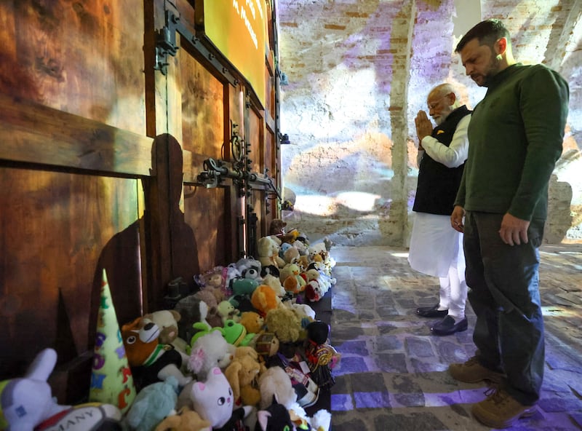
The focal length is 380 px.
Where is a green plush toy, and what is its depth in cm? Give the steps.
Position in the image: (236, 333)
Endpoints: (224, 326), (250, 341)
Apparent size = √((250 − 224)² + (341 − 326)²) = 30 px
True size ≈ 13.2 cm
Depth = focal length × true size ÷ apparent size = 380 × 13.2 ÷ 30 = 167.2 cm
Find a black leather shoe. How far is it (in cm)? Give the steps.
Position in the image: (449, 326)
Endpoints: (431, 329), (468, 323)
Apparent size = √((468 − 431)² + (329 − 323)²) = 37 px
True size ≈ 23.2 cm
Depth = focal length × true size ÷ apparent size = 380 × 23.2 ÷ 37 = 238.3 cm
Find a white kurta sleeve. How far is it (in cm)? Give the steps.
Position in the image: (453, 149)
Endpoints: (433, 159), (470, 120)
Apparent size = √((470 − 433)² + (159 − 120)²) = 54 px
True size ≈ 31.0 cm
Depth = focal length × true size ÷ apparent size = 380 × 31.0 ÷ 54 = 218.1 cm
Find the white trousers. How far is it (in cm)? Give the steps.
Position in the image: (440, 259)
Endpoints: (423, 212), (461, 318)
Apparent size = √((461 − 423)² + (318 − 212)²) = 113 px
True size ≈ 69.7 cm
Depth = focal length × true size ÷ apparent size = 380 × 69.7 ÷ 113 = 234.4 cm
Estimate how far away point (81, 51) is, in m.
1.302
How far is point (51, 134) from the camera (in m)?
1.149
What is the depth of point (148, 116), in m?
1.617
